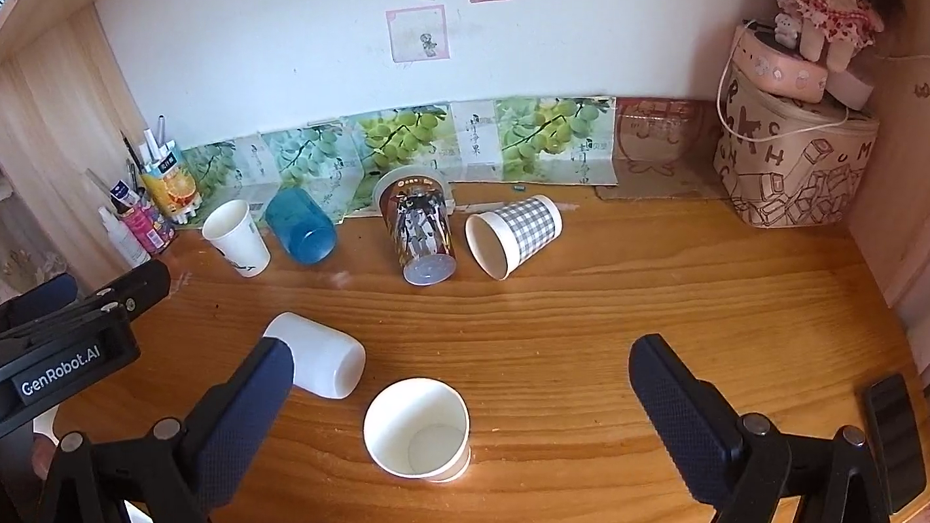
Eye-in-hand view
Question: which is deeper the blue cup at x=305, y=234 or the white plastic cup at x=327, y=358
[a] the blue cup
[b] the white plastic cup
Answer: [a] the blue cup

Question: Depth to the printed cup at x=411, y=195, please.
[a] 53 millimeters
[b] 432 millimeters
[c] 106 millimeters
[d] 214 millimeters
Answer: [b] 432 millimeters

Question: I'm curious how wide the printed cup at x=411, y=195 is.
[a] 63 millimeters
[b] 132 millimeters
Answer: [a] 63 millimeters

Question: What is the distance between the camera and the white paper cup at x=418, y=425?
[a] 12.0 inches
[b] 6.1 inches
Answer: [a] 12.0 inches

